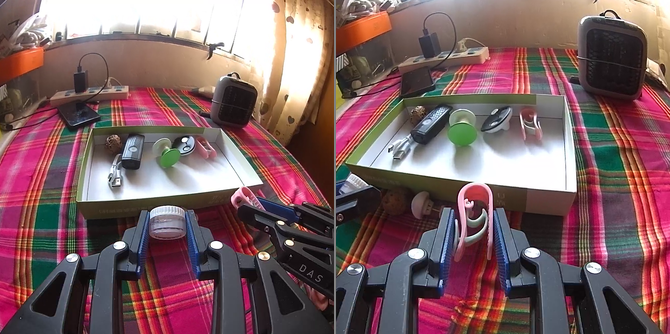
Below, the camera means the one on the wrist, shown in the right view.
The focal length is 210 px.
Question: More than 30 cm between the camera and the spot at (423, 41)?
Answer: yes

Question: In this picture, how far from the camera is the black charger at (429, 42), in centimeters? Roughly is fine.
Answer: It's about 44 cm away.

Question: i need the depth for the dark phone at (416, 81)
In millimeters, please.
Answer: The dark phone at (416, 81) sits about 391 mm away.

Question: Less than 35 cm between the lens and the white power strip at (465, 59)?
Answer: no

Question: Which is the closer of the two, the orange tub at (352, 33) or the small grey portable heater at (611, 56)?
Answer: Going with the small grey portable heater.

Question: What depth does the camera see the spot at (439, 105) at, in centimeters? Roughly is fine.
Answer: Looks like 27 cm.

